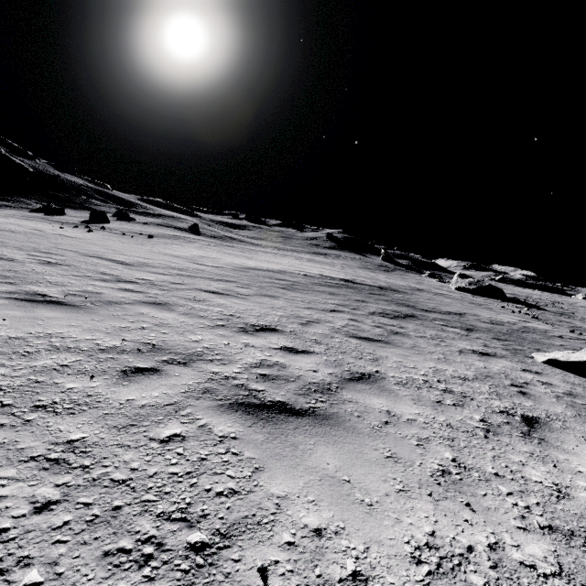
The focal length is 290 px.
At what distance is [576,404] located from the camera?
4973 mm

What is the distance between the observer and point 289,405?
293cm

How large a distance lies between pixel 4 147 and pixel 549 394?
8048 cm

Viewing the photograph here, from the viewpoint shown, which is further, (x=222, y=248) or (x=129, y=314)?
(x=222, y=248)

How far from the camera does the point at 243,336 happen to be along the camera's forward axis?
192 inches

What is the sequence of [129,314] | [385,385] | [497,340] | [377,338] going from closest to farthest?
[385,385] → [129,314] → [377,338] → [497,340]

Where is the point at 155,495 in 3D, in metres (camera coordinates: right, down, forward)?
(-0.76, 1.12, 1.61)

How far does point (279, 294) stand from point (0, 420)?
8.52 metres

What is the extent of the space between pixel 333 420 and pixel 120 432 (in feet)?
5.87

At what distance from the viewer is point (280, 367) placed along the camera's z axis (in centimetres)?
386

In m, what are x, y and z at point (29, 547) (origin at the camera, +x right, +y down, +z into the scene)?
(-1.12, 1.08, 1.24)

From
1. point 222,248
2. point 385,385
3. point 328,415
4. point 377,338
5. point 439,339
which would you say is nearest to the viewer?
point 328,415

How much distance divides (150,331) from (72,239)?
44.4ft

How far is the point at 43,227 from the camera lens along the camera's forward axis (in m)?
17.2

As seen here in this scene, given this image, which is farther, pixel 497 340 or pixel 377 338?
pixel 497 340

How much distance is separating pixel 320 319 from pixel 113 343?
16.4 feet

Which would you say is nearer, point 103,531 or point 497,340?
point 103,531

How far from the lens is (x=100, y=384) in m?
2.59

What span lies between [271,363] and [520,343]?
10.6m

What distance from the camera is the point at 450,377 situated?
4980mm

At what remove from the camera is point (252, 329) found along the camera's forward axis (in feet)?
17.8

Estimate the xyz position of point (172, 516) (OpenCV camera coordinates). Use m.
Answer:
(-0.62, 1.16, 1.51)

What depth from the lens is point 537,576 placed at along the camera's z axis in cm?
161
